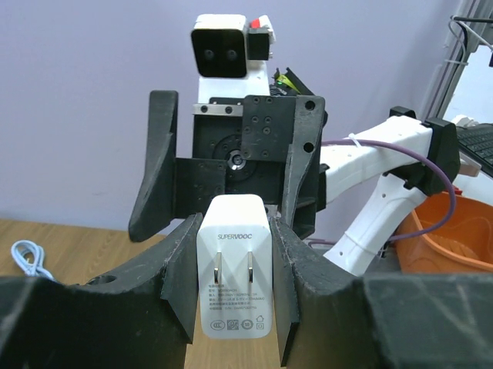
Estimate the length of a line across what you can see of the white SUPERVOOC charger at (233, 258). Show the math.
True span ≈ 6.7 cm
Edge pixels: (233, 194), (235, 338)
Apparent span = √((235 - 233)² + (338 - 194)²) = 144 px
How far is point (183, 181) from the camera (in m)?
0.242
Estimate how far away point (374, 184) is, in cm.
80.7
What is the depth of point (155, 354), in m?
0.073
